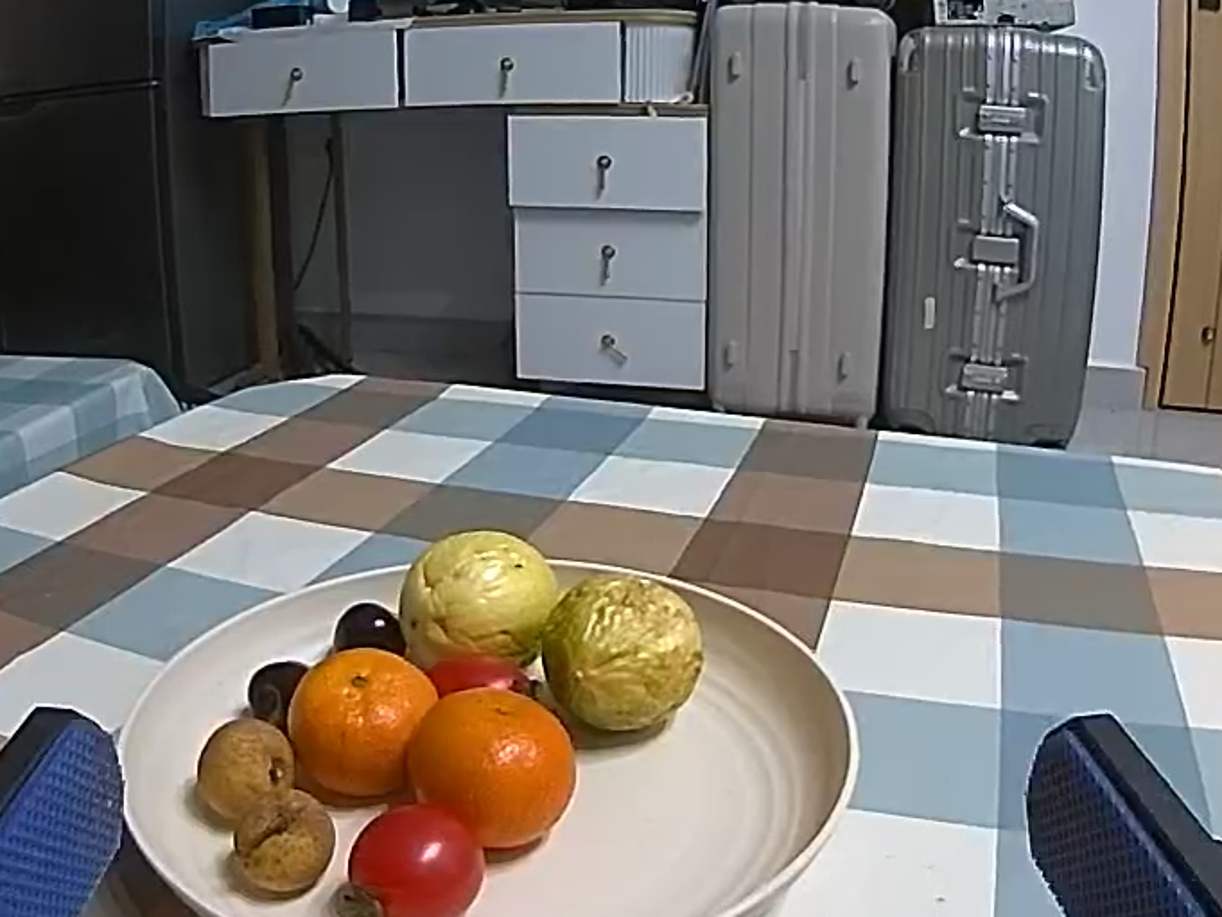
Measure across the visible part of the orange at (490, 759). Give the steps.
True size ≈ 4.2 cm
Endpoints: (427, 712), (563, 812)
Size in the image = √((563 − 427)² + (812 − 712)²) = 169 px
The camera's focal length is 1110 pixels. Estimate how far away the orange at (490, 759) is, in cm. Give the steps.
Distance from the camera = focal length × true size / size in the image = 1110 × 4.2 / 169 = 27.6 cm
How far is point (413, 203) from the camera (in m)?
2.491
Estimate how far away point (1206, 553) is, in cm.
43.9
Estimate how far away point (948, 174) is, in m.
1.707
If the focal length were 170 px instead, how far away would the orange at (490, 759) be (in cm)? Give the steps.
Distance from the camera = focal length × true size / size in the image = 170 × 4.2 / 169 = 4.2 cm
